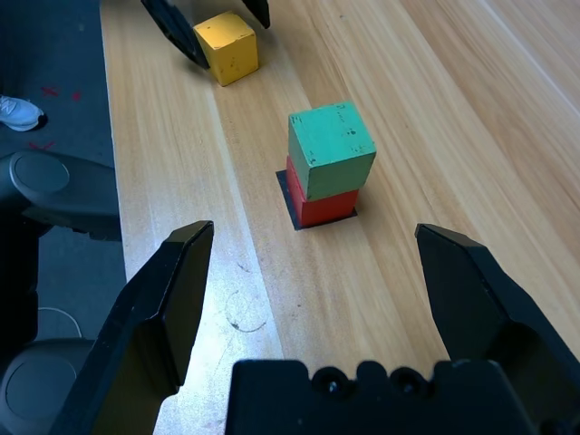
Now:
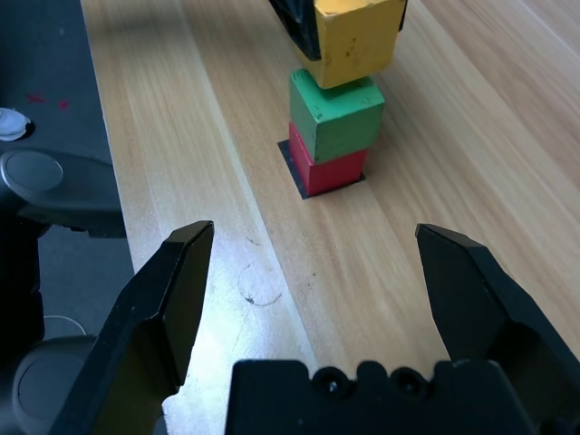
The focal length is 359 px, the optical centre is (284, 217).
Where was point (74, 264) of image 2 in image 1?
[74, 258]
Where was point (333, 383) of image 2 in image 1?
on the gripper
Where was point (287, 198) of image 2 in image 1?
[280, 227]
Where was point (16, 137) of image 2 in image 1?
[28, 128]
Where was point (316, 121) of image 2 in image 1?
[309, 166]
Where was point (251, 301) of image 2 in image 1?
[236, 326]
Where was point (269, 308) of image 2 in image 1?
[253, 335]
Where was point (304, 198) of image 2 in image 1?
[296, 228]
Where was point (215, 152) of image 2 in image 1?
[215, 176]
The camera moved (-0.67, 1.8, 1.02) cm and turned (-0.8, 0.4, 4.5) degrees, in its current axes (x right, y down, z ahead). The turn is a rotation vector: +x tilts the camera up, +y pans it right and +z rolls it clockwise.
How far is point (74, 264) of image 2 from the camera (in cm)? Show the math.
In image 1: (74, 258)
Lens distortion: small
Without the rotation = (74, 258) rotated by (0.8, -0.4, -4.5) degrees = (75, 270)
Disparity in y = 270 - 264 = 6 px, too small to triangulate
Estimated depth ~ 102.5 cm
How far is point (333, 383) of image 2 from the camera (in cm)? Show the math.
In image 1: it moves with the camera, so can't triangulate
Estimated depth ~ 6.3 cm
